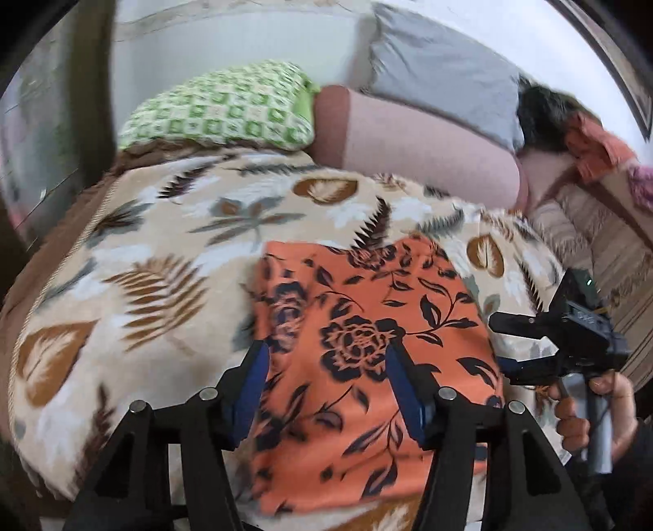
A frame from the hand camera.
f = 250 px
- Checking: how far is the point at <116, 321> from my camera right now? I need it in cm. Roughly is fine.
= 21
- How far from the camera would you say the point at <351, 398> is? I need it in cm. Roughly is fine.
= 17
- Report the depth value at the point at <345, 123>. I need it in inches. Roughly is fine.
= 22
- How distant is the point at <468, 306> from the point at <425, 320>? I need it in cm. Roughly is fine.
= 6
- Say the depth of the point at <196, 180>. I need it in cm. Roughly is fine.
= 43
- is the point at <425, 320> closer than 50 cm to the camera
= Yes.
